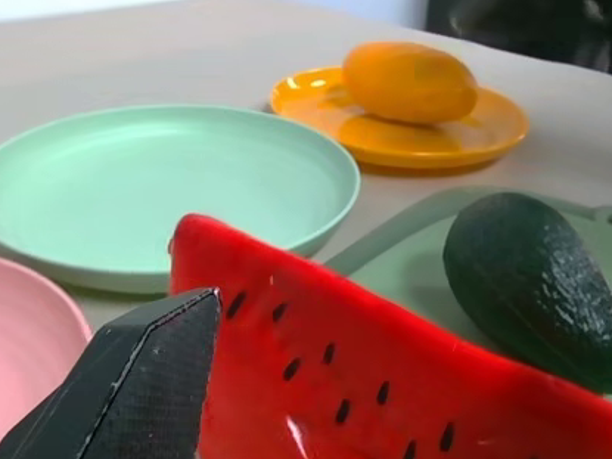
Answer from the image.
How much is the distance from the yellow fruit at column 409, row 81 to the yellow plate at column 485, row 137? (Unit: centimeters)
The distance of the yellow fruit at column 409, row 81 from the yellow plate at column 485, row 137 is about 6.9 centimeters.
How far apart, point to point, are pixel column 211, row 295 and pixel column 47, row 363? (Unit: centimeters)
Pixel column 211, row 295 and pixel column 47, row 363 sit about 13.2 centimeters from each other.
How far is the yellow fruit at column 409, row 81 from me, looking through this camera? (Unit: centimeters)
The depth at the yellow fruit at column 409, row 81 is 40.8 centimeters.
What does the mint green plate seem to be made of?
Plastic
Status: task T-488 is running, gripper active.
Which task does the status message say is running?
T-488
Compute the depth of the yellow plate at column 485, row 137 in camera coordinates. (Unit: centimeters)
In this image, the depth of the yellow plate at column 485, row 137 is roughly 41.6 centimeters.
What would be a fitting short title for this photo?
Fruit and Colorful Plates
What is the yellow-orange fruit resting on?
The yellow-orange fruit is on a yellow-orange plate.
